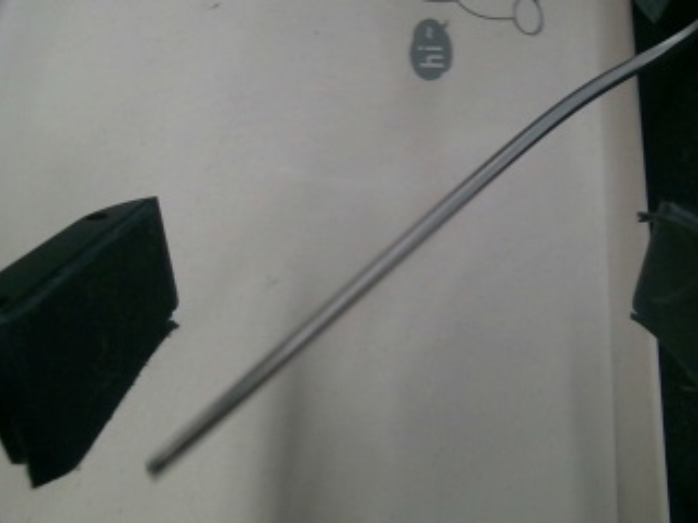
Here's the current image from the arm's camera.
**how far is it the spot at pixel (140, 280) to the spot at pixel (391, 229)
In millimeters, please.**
Roughly 109 mm.

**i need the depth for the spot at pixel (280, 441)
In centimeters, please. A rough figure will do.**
I'd say 15 cm.

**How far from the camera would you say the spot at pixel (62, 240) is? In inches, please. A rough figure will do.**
I'd estimate 3 in.

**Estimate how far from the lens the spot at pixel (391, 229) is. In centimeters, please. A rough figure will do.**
I'd estimate 18 cm.

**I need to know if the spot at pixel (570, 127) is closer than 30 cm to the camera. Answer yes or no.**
yes

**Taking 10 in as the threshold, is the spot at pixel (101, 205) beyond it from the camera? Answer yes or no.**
no

